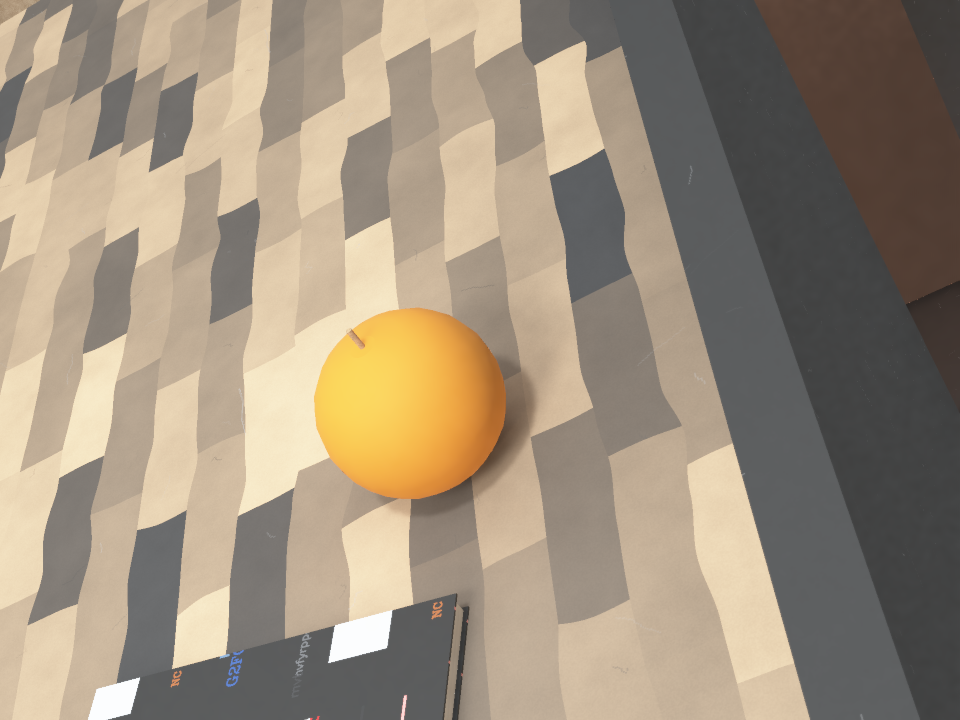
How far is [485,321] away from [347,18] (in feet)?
1.179

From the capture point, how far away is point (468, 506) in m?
0.618

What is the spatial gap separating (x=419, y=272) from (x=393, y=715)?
0.261m

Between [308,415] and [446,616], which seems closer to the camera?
[446,616]

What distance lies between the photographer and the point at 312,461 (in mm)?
691

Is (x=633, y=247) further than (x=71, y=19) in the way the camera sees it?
No

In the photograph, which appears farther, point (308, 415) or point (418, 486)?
point (308, 415)

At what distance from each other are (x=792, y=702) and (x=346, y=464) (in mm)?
206

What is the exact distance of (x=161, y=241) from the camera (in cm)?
90.7

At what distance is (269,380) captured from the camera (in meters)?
0.752

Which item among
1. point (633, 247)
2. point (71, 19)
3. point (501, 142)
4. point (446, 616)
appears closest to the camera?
point (446, 616)

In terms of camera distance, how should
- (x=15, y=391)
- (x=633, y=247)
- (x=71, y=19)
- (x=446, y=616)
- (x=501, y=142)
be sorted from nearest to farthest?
(x=446, y=616), (x=633, y=247), (x=501, y=142), (x=15, y=391), (x=71, y=19)

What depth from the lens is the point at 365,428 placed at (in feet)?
1.925

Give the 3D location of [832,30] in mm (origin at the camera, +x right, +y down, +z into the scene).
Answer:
(377, -352, 1621)

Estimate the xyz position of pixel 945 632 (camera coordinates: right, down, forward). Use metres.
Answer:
(0.124, 0.073, 0.405)

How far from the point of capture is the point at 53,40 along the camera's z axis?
1.233m

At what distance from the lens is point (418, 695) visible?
551 mm

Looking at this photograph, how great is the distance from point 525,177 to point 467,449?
20.3 cm

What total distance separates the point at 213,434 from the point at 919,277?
4.282 feet

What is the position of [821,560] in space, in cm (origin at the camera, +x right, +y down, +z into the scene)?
(7.1, 4.2, 31.7)

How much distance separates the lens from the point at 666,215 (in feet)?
2.218

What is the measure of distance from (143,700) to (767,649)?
0.270m

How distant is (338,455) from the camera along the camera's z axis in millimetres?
602
